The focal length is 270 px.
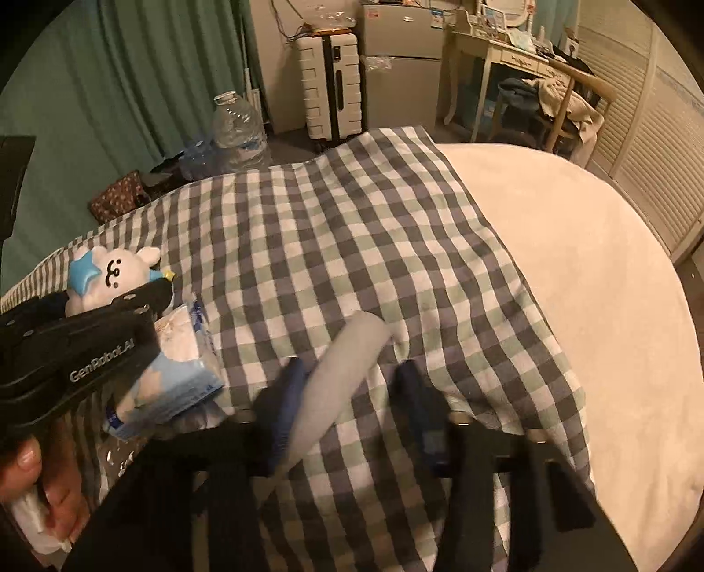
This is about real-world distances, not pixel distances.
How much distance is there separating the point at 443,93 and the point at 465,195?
1.75 meters

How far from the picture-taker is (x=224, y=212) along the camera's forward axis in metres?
0.16

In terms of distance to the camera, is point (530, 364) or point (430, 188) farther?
point (430, 188)

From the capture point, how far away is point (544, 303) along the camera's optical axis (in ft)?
0.41

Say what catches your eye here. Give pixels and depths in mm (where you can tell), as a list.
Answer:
- blue-and-white tissue pack (176, 374): 94 mm
- long white foam tube (343, 357): 113 mm
- clear plastic pack (114, 452)

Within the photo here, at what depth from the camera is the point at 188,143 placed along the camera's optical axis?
55.10 inches

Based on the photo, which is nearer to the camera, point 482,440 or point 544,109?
point 482,440

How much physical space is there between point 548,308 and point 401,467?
113 mm

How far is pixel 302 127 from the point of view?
1.46 m

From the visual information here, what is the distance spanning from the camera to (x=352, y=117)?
1.15 meters

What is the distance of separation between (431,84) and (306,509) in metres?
1.54

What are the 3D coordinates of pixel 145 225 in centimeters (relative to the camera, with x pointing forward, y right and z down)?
(16.8, -16.8, -5.8)

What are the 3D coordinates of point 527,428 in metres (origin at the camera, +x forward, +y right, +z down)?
(0.092, 0.079, 0.060)

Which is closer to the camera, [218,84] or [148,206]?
[148,206]

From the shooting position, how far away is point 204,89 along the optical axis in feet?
3.66

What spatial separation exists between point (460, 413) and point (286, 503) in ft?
0.27

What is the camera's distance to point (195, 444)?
0.06 m

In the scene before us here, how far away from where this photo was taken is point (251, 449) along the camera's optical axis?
69 millimetres
